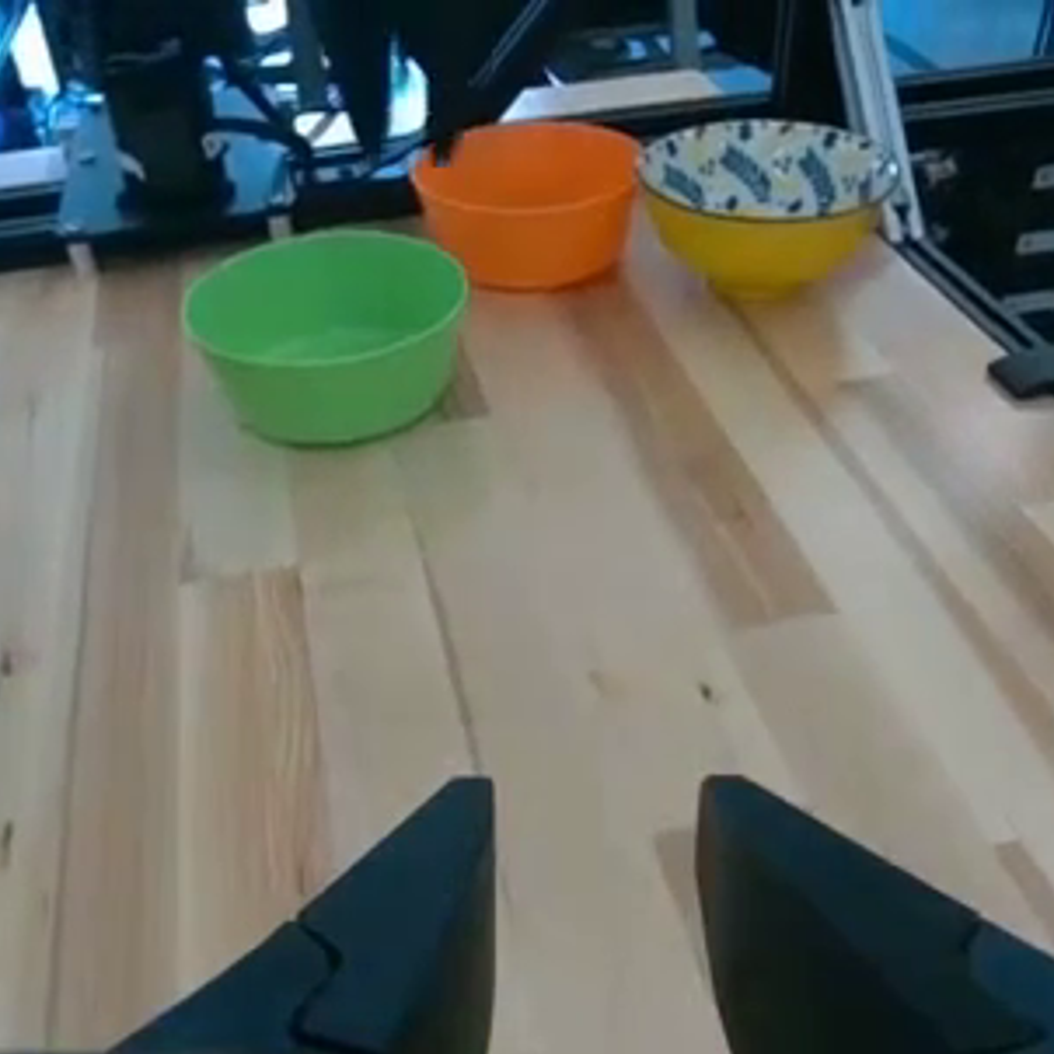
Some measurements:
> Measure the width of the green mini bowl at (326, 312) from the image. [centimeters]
11.6 centimeters
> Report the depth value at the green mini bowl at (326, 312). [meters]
0.528 meters
